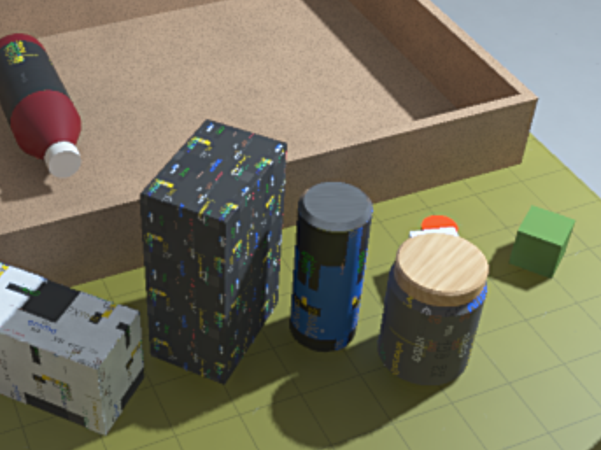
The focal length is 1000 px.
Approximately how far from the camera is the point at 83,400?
693 mm

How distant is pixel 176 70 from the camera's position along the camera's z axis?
1.066 m

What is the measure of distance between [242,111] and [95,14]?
23.2 centimetres

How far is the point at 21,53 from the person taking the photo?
0.961 metres

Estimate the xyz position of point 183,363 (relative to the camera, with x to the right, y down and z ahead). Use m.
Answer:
(-0.090, 0.105, 0.757)

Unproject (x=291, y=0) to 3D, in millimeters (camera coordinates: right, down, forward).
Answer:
(-12, -262, 1189)

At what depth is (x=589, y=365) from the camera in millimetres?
791

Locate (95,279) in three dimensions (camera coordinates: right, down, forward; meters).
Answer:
(-0.172, 0.045, 0.828)

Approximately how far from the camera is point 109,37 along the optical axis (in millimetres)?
1110

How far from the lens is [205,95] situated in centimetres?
103.5

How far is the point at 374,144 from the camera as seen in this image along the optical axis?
874 millimetres

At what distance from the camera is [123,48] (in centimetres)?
109.5

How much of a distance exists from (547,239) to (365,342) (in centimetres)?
17.7

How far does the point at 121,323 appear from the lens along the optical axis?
694mm
